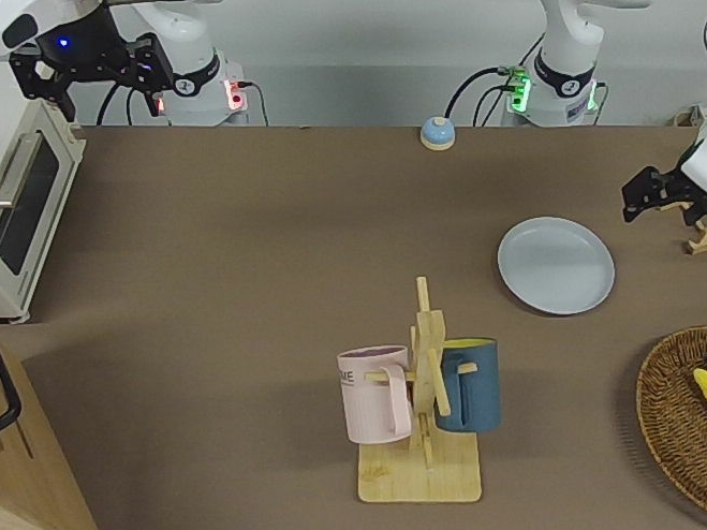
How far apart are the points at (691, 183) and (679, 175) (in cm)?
1.9
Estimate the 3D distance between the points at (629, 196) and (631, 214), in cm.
4.0
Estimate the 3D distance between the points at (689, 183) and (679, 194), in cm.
3.5
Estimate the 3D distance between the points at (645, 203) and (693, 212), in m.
0.098
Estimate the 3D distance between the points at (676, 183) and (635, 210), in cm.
7.4
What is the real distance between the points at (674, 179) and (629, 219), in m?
0.096
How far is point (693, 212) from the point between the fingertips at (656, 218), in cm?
4.9
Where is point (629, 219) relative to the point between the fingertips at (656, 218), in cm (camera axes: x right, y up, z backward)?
-4.6, -0.2, 2.2
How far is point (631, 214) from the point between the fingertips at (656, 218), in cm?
5.5
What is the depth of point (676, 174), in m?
0.818
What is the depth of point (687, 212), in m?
0.923
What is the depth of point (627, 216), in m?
0.900
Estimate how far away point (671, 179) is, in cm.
82.9
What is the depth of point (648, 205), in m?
0.863
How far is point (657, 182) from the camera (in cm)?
81.7
